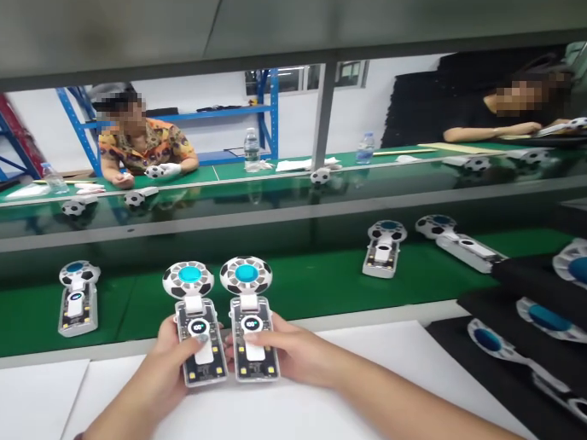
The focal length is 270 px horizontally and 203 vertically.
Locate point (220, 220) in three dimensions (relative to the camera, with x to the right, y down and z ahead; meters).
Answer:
(-0.221, 0.000, 0.785)

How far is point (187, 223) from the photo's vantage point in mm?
733

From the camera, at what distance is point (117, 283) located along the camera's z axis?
0.426 meters

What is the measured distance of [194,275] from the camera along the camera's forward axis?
30.5 centimetres

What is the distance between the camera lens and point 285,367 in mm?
291

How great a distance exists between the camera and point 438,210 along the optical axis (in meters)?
1.108

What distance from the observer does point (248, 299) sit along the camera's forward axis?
0.313m

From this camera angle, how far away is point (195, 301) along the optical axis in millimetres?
296

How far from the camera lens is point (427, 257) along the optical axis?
2.034ft

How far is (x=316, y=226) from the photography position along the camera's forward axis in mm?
1214

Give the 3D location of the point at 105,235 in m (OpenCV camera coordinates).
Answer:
(-0.472, 0.049, 0.587)
